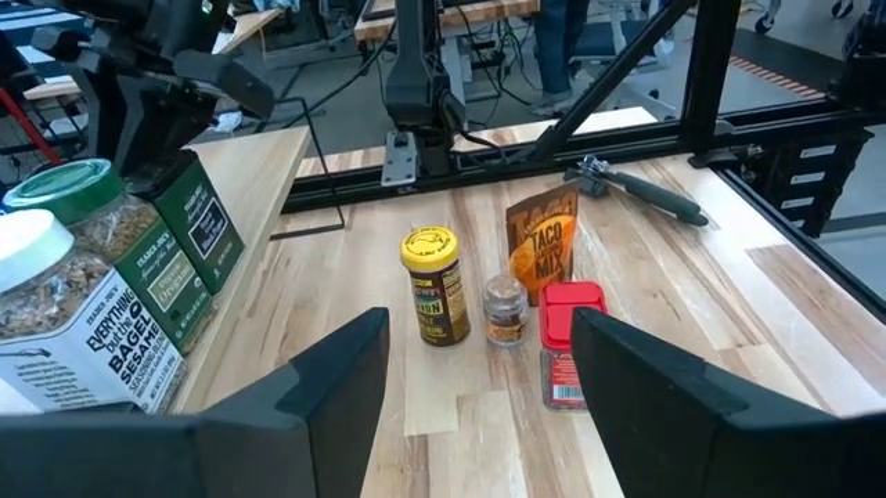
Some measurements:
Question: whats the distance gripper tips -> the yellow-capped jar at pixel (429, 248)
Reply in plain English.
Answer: roughly 25.8 cm

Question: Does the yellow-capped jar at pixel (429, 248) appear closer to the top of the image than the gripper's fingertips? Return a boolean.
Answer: True.

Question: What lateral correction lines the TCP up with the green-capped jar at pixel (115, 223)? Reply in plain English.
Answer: Approximately 17.0 cm left.

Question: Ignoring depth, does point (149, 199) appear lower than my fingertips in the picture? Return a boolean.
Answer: False.

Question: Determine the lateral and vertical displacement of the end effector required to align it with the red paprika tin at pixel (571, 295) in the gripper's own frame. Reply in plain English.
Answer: Shift 8.4 cm right and 9.1 cm down.

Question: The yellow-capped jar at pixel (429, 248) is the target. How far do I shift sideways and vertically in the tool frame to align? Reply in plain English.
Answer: You'd move 2.4 cm left and 6.6 cm down.

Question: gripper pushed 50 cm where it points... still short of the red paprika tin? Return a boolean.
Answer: false

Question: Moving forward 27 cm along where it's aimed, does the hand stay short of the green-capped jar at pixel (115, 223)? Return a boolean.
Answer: false

